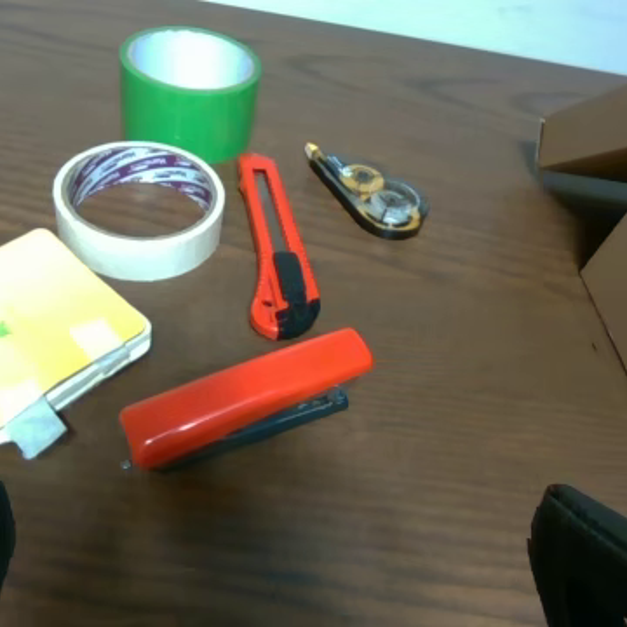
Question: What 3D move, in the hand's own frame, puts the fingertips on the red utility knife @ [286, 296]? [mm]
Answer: Right: 9 mm, down: 46 mm, forward: 188 mm.

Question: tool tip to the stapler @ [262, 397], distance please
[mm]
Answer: ~139 mm.

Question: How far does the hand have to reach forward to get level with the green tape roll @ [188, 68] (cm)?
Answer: ~33.3 cm.

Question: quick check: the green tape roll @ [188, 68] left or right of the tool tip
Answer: Left.

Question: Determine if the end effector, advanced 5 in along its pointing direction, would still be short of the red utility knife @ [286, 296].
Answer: Yes.

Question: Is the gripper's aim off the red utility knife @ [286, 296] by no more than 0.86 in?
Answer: No.

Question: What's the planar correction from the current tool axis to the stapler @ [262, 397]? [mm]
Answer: Left: 2 mm, down: 63 mm.

